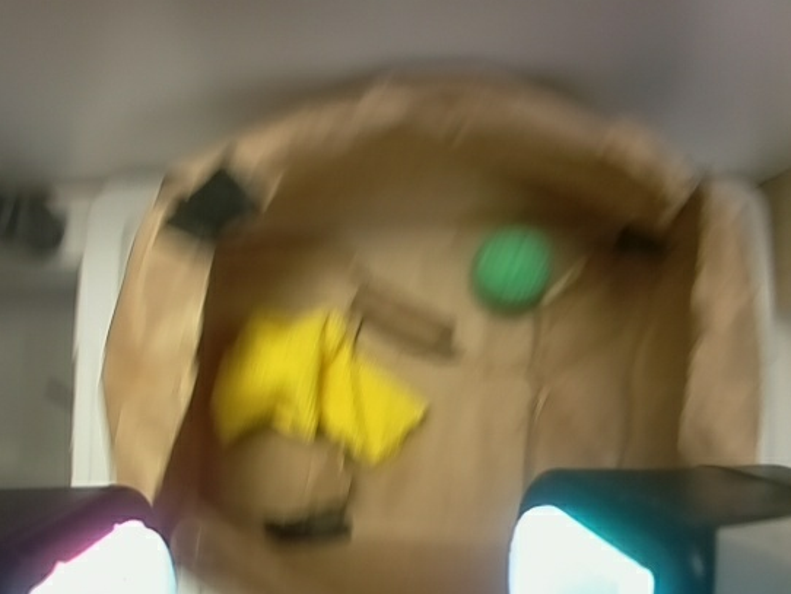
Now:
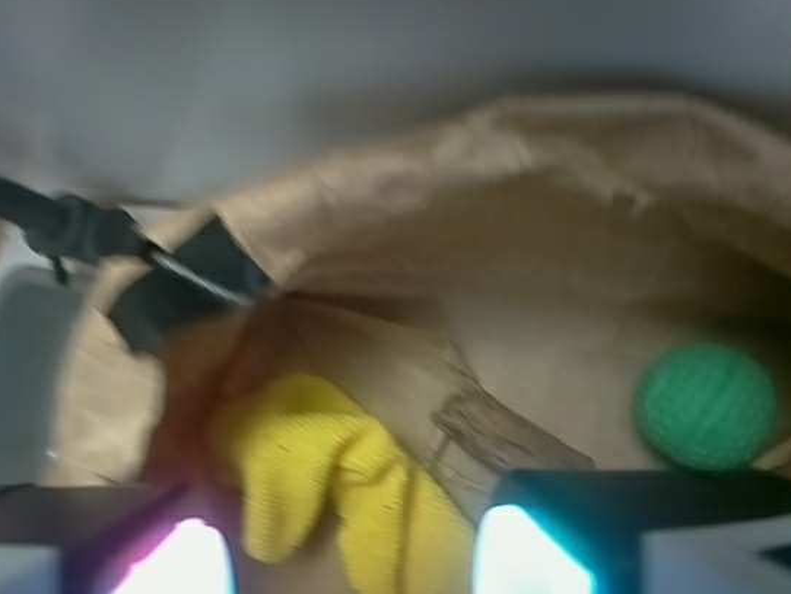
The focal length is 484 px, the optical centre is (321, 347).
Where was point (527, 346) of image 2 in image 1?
[401, 251]
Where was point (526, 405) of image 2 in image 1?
[406, 290]
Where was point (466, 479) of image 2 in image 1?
[376, 347]
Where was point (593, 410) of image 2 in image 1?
[448, 286]
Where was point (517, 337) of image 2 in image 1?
[394, 247]
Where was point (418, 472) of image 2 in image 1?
[345, 344]
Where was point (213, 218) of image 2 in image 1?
[223, 162]
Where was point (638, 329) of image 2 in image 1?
[467, 230]
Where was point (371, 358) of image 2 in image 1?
[296, 276]
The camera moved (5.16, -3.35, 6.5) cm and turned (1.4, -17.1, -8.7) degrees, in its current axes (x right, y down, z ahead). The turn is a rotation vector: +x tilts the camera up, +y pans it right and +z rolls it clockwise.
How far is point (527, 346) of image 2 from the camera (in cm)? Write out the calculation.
Match in image 1: (401, 251)
Lens distortion: small
Corrected for the turn = (401, 251) rotated by (-1.4, 17.1, 8.7) degrees = (576, 280)
Shift in y = 280 - 346 = -66 px
Pixels from centre = 280 - 347 = -67 px
Depth = (focal length · move down - pixels from centre · move ahead) / shift = (484 · (-3.35) - (-67) · 6.5) / (-66) = (-1621.4 - (-435.5)) / (-66) = -1185.9 / (-66) = 18.0 cm
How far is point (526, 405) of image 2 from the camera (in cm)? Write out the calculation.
Match in image 1: (406, 290)
Lens distortion: small
Corrected for the turn = (406, 290) rotated by (-1.4, 17.1, 8.7) degrees = (575, 323)
Shift in y = 323 - 405 = -82 px
Pixels from centre = 323 - 347 = -24 px
Depth = (focal length · move down - pixels from centre · move ahead) / shift = (484 · (-3.35) - (-24) · 6.5) / (-82) = (-1621.4 - (-156)) / (-82) = -1465.4 / (-82) = 17.9 cm
